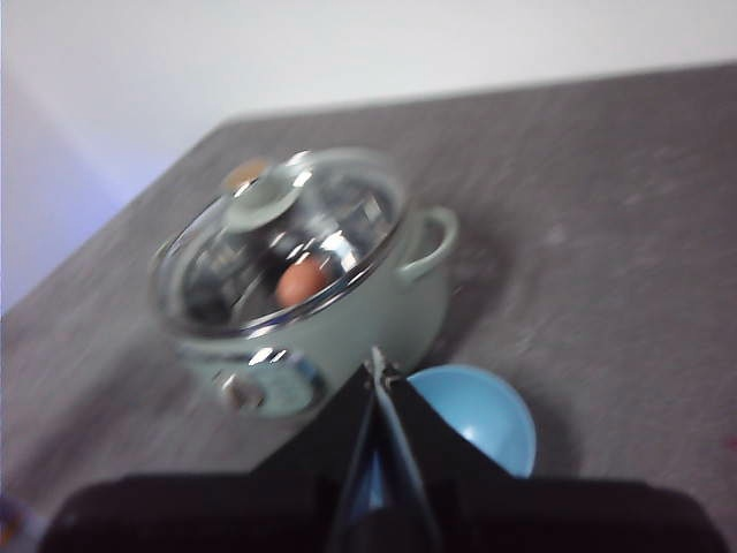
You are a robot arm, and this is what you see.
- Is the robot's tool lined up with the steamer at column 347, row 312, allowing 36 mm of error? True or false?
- False
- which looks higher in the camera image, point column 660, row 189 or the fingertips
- Point column 660, row 189
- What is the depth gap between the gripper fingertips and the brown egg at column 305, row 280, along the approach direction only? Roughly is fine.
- Approx. 325 mm
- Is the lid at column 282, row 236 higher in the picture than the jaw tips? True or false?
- True
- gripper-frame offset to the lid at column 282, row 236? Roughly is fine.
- Left 96 mm; down 83 mm; forward 395 mm
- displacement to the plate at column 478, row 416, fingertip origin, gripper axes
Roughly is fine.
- Right 75 mm; down 165 mm; forward 206 mm
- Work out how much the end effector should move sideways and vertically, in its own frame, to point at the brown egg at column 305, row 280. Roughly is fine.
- Left 65 mm; down 104 mm
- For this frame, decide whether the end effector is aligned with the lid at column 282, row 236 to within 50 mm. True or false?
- False
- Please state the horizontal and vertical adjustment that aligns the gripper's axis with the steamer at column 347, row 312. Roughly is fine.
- Left 21 mm; down 86 mm
